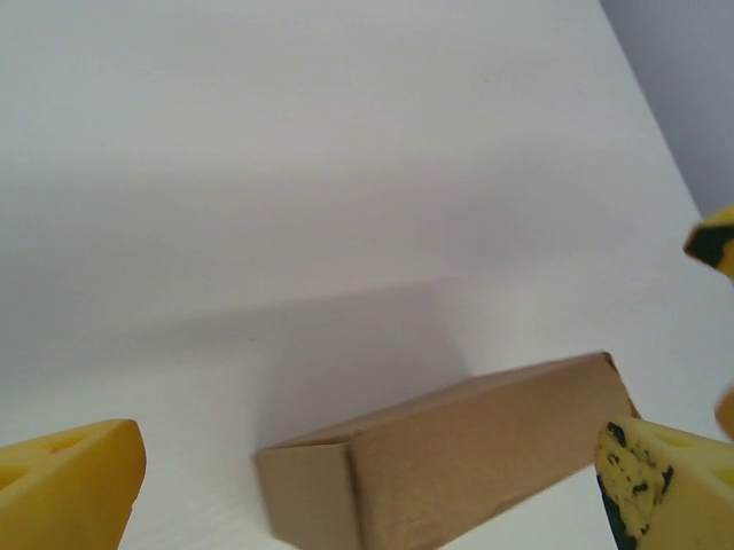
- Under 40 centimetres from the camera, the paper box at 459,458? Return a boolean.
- true
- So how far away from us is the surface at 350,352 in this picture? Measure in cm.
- 26 centimetres
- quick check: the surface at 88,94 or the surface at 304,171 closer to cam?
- the surface at 88,94
